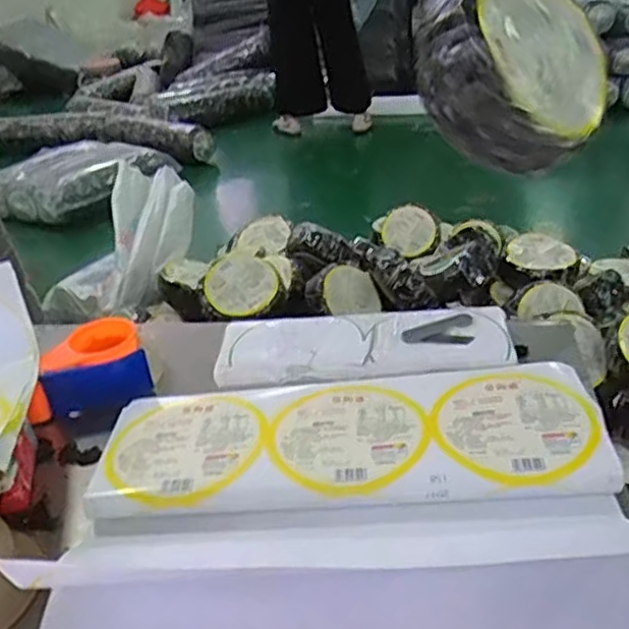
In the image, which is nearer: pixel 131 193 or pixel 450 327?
pixel 450 327

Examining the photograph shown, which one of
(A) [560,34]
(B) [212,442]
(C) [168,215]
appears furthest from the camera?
(C) [168,215]

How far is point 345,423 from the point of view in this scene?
681mm

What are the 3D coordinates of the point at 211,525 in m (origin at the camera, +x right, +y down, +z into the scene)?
(-0.092, 0.188, 0.613)

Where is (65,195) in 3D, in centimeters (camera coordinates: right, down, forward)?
(-95.5, -45.3, 275.7)

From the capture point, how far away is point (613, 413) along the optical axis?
1237mm

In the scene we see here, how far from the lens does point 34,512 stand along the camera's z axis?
655mm

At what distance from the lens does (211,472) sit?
63.9 centimetres

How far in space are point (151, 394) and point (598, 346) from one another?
89.7cm

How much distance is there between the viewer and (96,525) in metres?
0.64

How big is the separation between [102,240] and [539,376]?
240.8 centimetres

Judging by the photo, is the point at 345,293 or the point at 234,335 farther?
the point at 345,293

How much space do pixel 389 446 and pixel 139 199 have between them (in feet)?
5.81

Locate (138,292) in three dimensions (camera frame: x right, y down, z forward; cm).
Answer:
(-53.1, -6.4, 214.5)

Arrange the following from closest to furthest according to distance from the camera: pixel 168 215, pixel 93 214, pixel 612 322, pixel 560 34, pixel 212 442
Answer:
pixel 560 34, pixel 212 442, pixel 612 322, pixel 168 215, pixel 93 214

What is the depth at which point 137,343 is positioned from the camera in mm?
840

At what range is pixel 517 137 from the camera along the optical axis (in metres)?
0.55

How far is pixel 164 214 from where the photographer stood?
87.57 inches

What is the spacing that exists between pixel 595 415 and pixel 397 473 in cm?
20.2

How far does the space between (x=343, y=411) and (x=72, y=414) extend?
32.1 centimetres

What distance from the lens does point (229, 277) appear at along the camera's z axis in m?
1.48

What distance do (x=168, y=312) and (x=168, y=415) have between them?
924 mm
